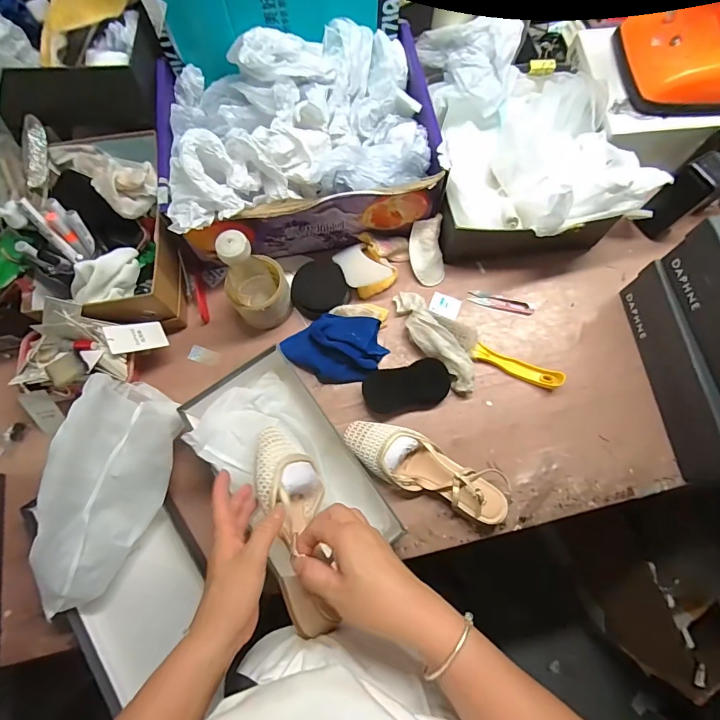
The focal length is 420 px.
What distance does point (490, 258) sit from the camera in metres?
0.689

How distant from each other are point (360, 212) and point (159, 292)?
1.022 ft

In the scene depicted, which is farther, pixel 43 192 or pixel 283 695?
pixel 43 192

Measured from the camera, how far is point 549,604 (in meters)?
1.154

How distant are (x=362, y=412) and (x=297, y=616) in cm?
29.6

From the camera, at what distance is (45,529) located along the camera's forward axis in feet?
1.564

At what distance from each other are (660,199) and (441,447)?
1.687 ft

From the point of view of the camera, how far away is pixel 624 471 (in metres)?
0.582

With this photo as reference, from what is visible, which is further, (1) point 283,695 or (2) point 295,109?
(2) point 295,109

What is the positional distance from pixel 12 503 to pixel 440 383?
0.656 meters

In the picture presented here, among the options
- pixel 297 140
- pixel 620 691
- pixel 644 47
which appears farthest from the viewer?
pixel 620 691

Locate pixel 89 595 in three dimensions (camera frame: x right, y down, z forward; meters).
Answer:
(-0.337, 0.293, 0.515)

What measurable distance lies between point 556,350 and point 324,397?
36.7 cm

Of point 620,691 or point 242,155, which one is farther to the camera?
point 620,691

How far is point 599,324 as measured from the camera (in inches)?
25.89

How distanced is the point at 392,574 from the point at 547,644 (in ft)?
3.677

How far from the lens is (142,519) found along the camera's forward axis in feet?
1.784

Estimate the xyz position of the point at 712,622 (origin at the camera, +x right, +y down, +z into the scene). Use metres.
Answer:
(0.675, 0.503, 0.803)

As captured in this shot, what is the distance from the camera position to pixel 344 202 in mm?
587

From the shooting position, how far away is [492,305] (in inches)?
26.53

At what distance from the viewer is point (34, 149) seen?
626 mm

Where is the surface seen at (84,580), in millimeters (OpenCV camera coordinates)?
(-336, 268, 502)

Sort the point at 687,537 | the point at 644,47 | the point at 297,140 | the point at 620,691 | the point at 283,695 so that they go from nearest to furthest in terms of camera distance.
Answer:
the point at 283,695, the point at 297,140, the point at 644,47, the point at 687,537, the point at 620,691
